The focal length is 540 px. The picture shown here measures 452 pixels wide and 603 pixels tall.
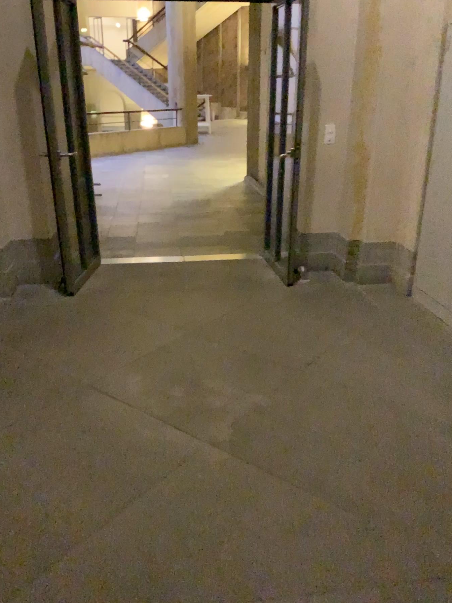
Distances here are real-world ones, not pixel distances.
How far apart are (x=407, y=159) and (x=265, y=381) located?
217cm

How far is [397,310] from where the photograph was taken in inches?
150

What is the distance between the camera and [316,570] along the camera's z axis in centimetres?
180

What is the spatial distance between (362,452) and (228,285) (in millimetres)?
2168

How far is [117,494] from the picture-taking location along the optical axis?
6.98ft

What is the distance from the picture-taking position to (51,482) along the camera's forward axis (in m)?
2.18

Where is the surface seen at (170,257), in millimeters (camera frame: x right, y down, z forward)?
(-516, -405, 4955)

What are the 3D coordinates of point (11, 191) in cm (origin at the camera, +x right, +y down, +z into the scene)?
(-165, -84, 413)

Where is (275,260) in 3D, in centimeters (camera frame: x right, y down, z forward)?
(45, -37, 484)

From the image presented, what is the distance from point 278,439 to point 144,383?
2.72ft

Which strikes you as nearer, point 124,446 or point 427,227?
point 124,446

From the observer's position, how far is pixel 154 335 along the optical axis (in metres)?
3.45

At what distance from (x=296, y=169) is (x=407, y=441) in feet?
8.93

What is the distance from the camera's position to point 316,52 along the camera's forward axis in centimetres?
410

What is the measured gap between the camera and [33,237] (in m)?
4.26

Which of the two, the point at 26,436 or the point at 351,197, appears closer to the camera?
the point at 26,436

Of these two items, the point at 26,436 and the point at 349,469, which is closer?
the point at 349,469

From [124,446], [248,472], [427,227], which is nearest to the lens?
[248,472]

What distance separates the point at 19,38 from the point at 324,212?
107 inches

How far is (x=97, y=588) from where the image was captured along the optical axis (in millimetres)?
1729

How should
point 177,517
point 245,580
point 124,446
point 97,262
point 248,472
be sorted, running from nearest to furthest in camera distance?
point 245,580, point 177,517, point 248,472, point 124,446, point 97,262

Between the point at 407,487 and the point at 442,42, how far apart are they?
9.31 feet

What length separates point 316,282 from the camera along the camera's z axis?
171 inches
